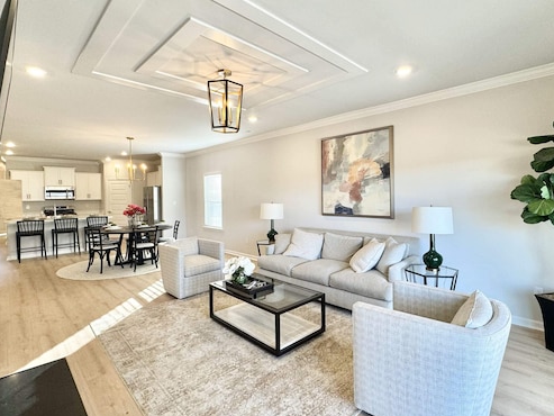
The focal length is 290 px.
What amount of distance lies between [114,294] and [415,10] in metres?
5.03

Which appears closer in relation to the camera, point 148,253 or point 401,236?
point 401,236

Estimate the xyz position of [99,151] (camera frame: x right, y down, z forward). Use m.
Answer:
(-4.69, -1.54, 8.31)

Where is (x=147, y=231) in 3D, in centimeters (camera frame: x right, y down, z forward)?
(-254, 45, 616)

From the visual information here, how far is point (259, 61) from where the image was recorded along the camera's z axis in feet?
9.25

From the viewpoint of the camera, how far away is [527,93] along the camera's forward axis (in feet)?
9.42

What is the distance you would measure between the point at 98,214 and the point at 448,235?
1034 centimetres

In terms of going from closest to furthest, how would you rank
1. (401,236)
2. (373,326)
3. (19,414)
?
(19,414) < (373,326) < (401,236)

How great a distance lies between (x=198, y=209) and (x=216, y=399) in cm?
682

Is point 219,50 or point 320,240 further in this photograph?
point 320,240

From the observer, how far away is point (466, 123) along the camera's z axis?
3.32 metres

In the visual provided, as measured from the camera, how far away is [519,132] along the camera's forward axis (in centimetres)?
294

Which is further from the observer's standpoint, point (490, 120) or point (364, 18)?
point (490, 120)

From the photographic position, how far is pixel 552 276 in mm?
2805

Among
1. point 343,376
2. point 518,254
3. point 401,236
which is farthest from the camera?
point 401,236

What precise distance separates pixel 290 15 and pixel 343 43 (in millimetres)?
592

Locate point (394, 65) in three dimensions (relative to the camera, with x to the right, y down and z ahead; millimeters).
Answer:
(1191, -1427, 2800)

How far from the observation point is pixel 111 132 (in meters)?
5.89

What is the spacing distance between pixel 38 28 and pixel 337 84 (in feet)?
8.84

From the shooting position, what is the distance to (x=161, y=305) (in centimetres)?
405

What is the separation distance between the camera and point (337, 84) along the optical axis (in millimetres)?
3357

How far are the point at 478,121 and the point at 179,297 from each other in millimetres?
4422

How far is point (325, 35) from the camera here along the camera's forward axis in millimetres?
2308
